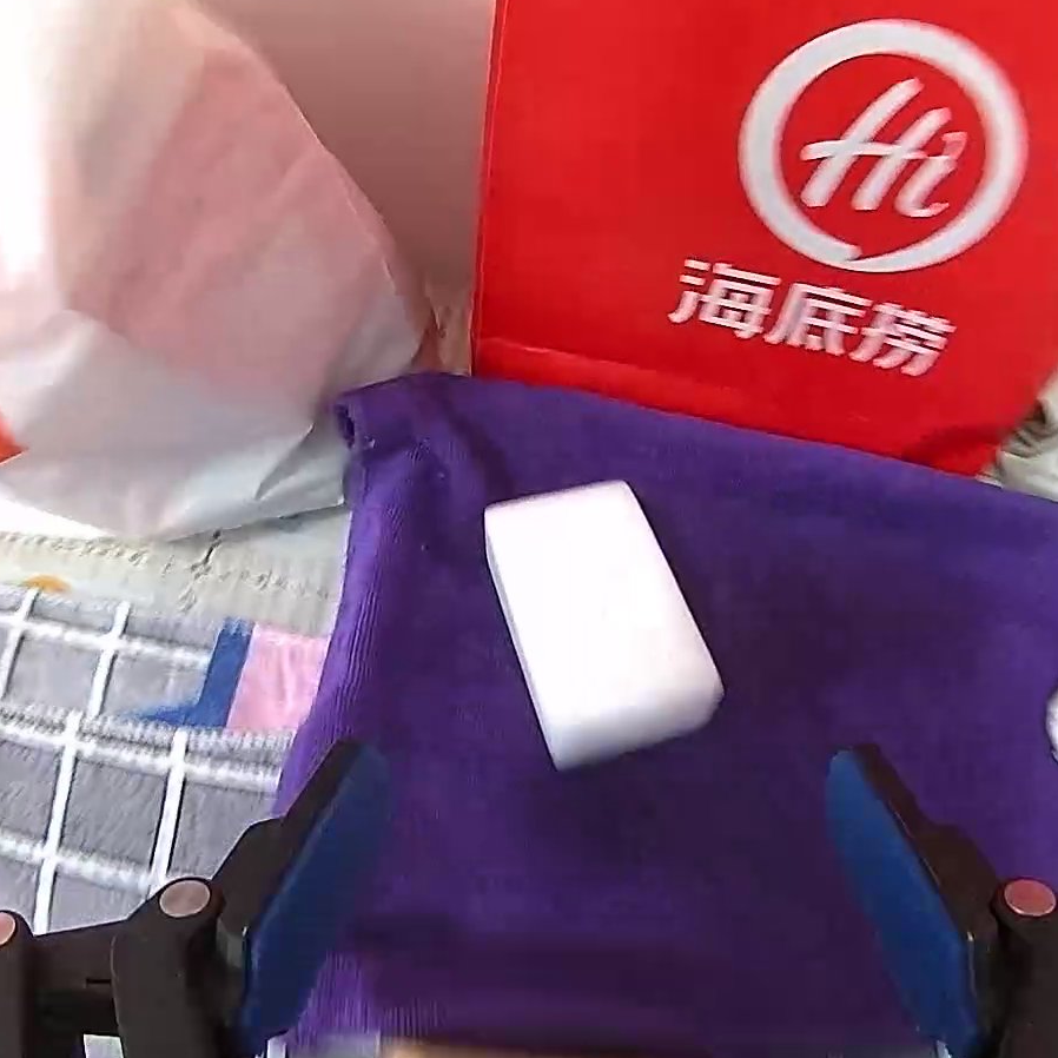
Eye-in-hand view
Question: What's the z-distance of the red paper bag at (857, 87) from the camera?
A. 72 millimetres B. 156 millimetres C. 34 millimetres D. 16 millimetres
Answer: B

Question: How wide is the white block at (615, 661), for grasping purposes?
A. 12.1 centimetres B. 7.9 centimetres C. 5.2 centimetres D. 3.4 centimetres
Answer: C

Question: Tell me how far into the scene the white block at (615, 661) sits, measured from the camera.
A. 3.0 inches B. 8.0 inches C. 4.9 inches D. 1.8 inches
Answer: B

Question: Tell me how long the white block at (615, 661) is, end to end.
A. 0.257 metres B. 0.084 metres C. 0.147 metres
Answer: B

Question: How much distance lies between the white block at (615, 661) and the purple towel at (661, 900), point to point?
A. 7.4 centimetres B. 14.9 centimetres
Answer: A

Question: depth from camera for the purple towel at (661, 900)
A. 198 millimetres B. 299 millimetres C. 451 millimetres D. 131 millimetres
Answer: A

